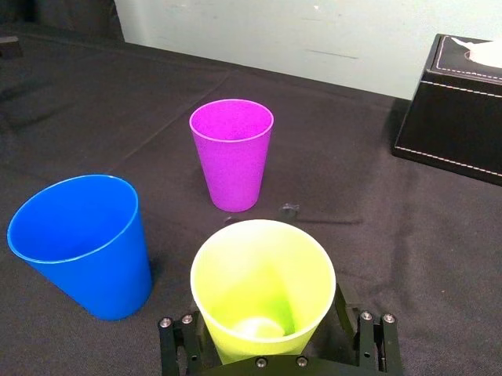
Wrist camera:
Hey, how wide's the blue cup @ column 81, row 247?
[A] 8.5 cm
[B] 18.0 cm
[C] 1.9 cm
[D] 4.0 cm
A
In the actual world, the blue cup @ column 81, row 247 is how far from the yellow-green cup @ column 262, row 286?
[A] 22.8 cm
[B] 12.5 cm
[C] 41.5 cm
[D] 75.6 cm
B
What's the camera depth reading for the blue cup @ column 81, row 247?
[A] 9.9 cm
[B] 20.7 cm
B
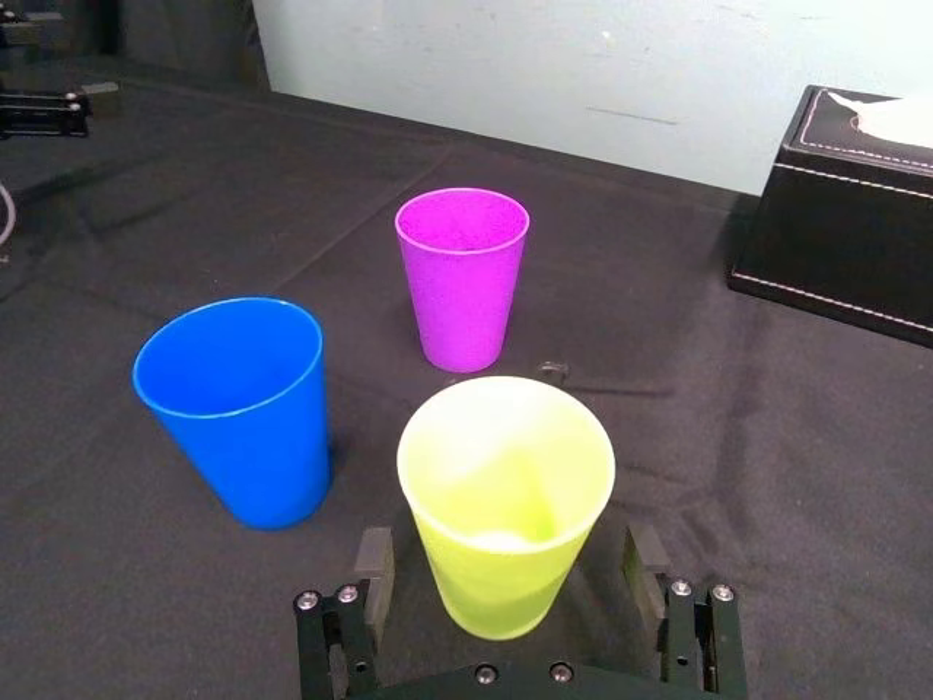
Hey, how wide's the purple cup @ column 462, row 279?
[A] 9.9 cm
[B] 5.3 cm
B
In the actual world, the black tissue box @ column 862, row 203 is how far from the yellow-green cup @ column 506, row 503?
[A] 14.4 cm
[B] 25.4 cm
B
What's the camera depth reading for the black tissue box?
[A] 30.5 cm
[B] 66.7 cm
A
